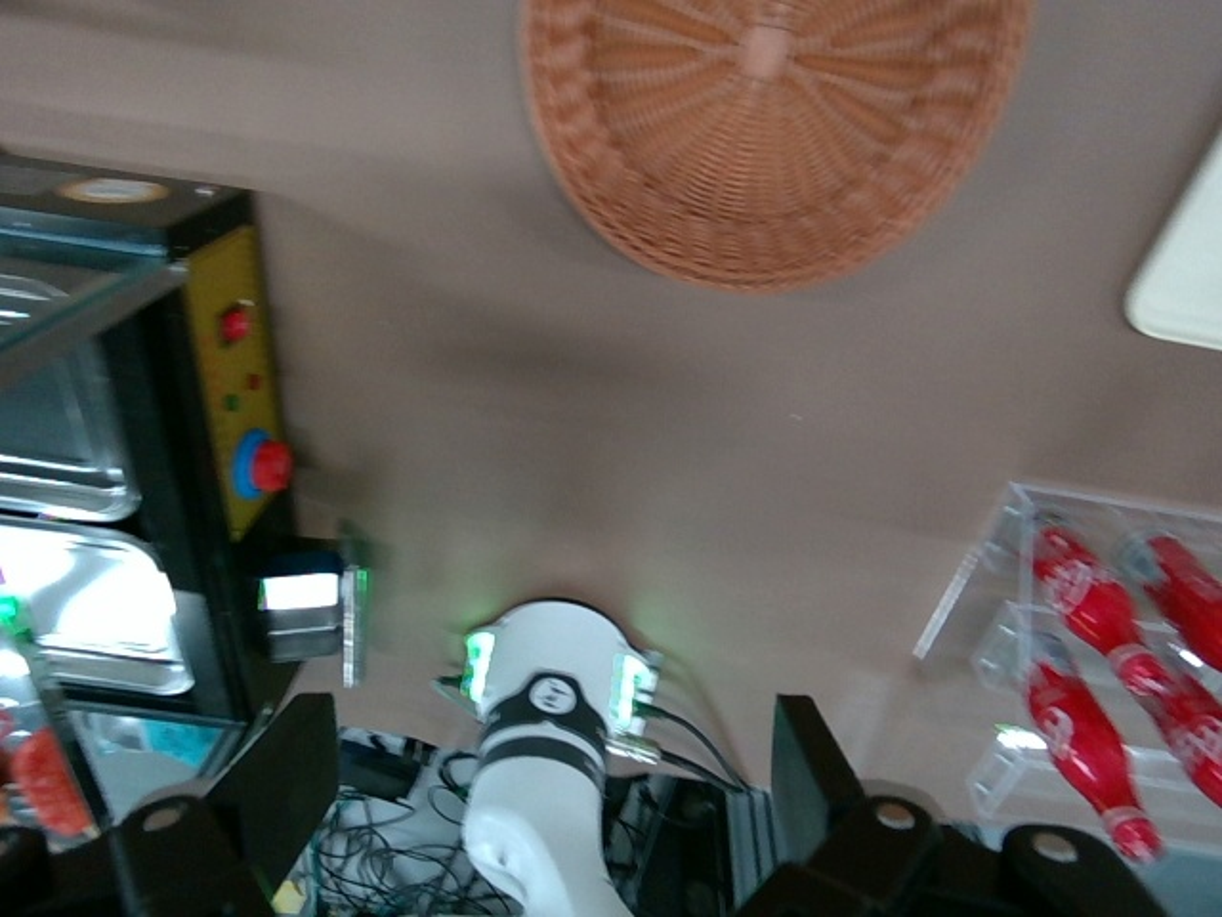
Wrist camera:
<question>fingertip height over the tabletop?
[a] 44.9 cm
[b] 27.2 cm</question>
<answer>[a] 44.9 cm</answer>
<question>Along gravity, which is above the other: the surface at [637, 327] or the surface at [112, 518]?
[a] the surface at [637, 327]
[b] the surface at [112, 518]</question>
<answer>[b] the surface at [112, 518]</answer>
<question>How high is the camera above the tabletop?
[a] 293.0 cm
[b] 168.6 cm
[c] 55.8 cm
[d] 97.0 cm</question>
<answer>[c] 55.8 cm</answer>
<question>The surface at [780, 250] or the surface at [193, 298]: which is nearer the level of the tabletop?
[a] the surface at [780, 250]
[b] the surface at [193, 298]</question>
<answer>[a] the surface at [780, 250]</answer>
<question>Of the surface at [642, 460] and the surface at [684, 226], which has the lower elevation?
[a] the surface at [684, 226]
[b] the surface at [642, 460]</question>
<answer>[b] the surface at [642, 460]</answer>
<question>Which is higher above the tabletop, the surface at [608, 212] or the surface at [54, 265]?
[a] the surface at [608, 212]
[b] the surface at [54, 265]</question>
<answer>[b] the surface at [54, 265]</answer>
